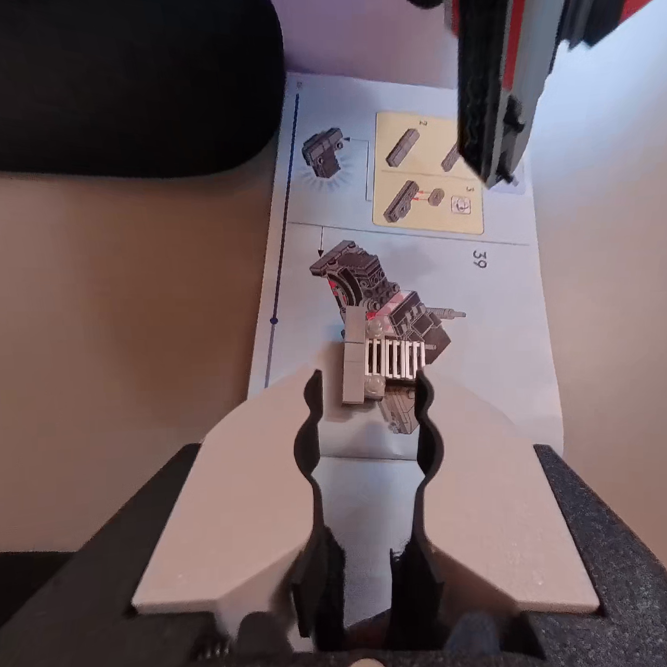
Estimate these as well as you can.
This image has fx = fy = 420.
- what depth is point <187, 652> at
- 53 millimeters.
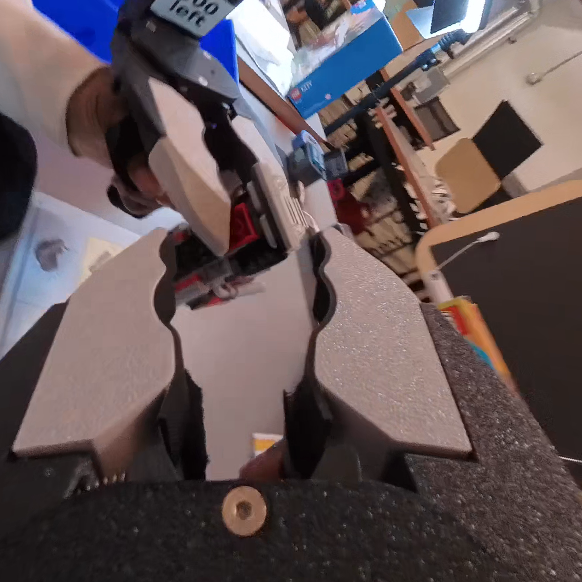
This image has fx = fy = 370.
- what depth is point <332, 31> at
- 800 millimeters.
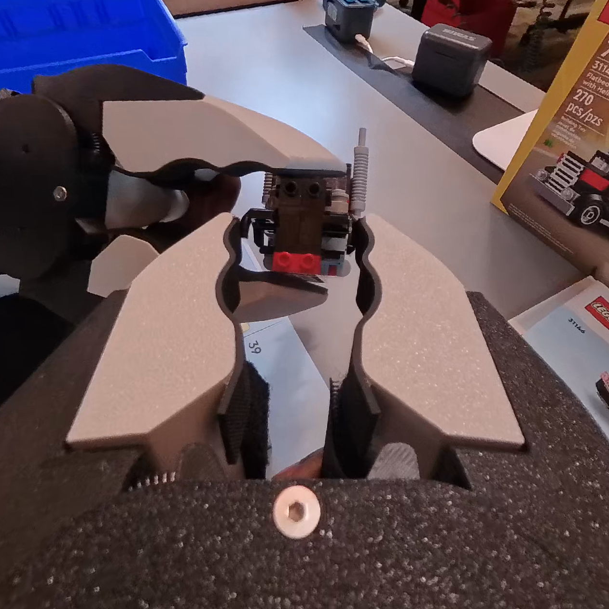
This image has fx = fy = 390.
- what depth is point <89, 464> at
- 63 millimeters.
